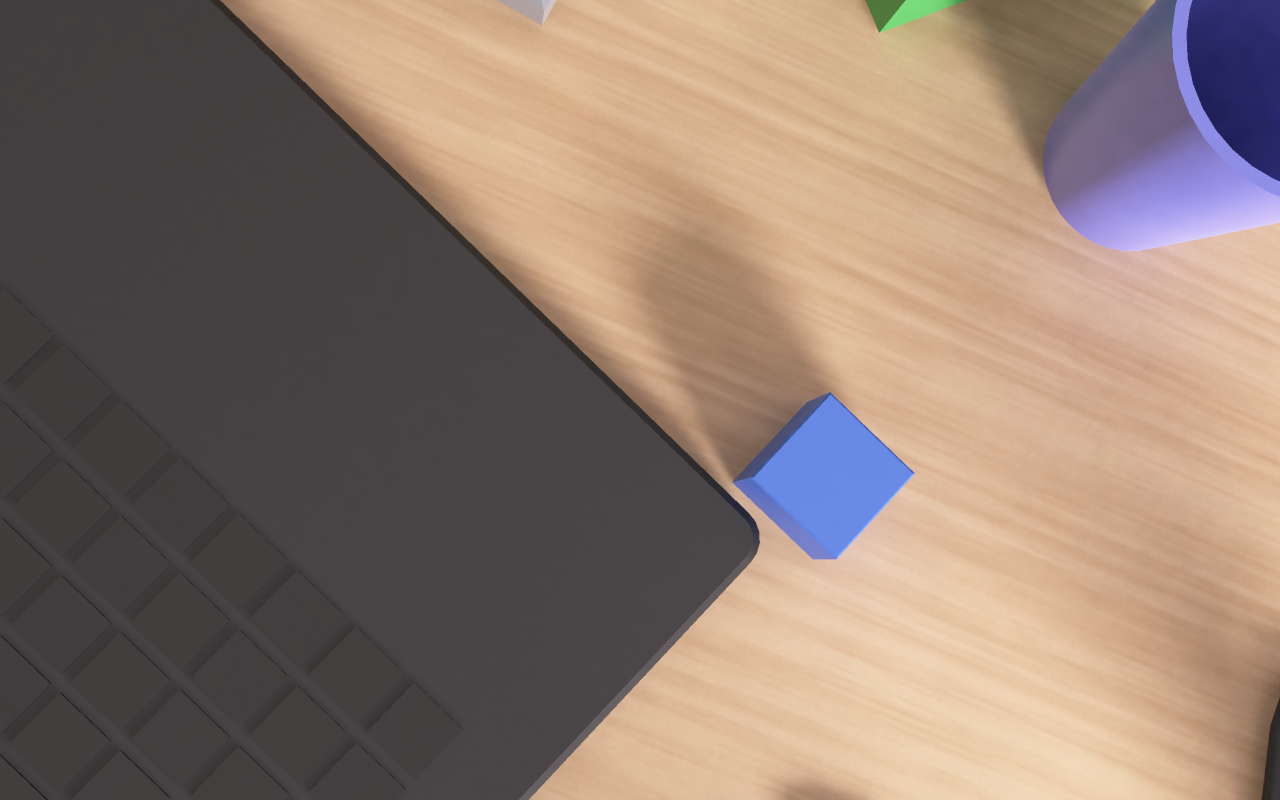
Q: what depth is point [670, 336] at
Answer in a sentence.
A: It's roughly 43 centimetres from the lens.
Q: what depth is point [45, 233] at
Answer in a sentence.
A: Its depth is about 40 centimetres.
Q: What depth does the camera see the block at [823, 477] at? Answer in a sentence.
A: I'd estimate 40 centimetres.
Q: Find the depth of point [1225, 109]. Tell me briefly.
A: 43 centimetres from the camera.
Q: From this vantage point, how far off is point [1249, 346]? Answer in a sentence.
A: The depth is 44 centimetres.
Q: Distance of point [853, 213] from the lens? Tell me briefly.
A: Somewhere near 44 centimetres.
